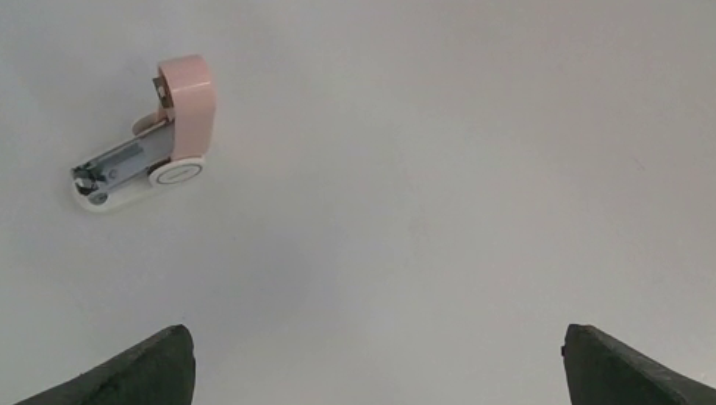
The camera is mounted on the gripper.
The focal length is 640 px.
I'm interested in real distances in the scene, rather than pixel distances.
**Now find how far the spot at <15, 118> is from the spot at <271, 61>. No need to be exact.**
131 mm

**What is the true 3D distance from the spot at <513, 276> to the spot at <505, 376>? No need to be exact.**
44 mm

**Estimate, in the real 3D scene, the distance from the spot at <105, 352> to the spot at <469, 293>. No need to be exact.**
173 mm

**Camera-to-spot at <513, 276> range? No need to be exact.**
274 mm

